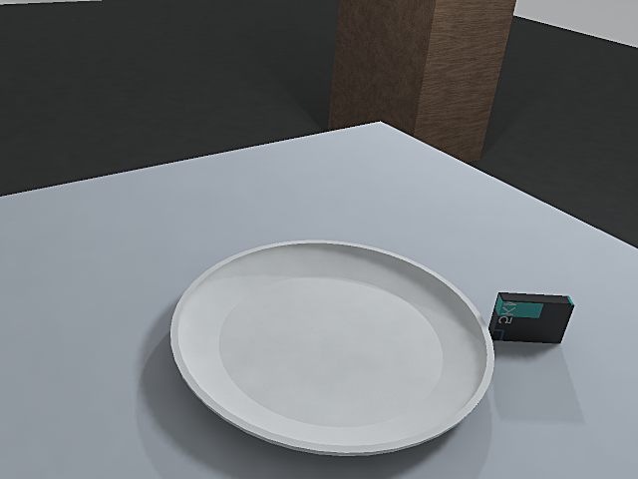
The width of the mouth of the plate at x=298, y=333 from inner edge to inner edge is 205 millimeters.
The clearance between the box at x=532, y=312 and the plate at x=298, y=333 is 10 millimeters.
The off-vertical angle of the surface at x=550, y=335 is 0°.
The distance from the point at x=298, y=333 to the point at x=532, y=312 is 164 millimeters.
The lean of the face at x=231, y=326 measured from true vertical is 90°.
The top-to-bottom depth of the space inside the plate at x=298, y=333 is 15 millimeters.
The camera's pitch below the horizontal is 31°.
